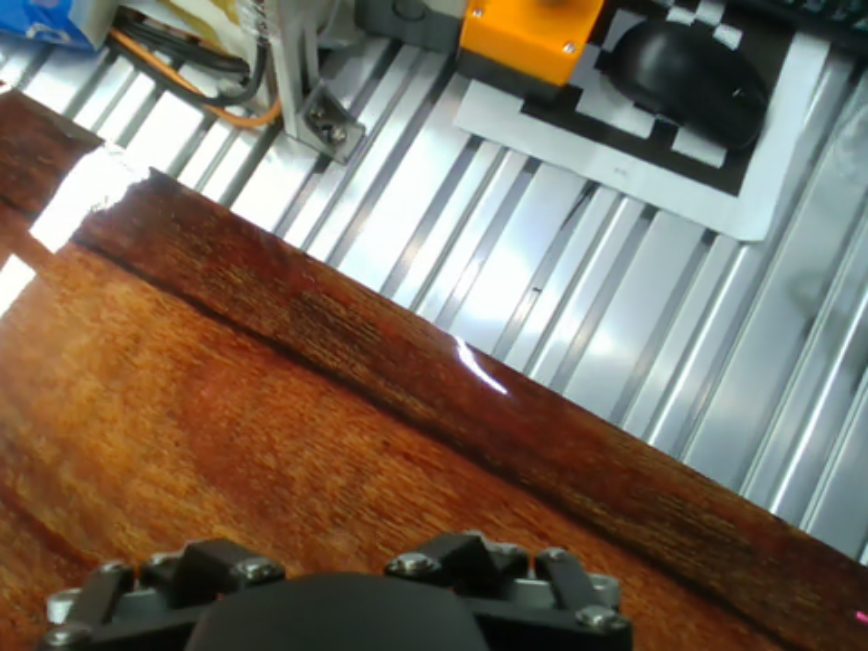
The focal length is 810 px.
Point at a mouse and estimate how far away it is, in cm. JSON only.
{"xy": [688, 66], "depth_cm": 51.3}
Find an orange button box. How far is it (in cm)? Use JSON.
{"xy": [534, 29], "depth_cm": 48.5}
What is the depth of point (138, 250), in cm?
51.6
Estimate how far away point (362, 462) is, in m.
0.487
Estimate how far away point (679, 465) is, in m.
0.489
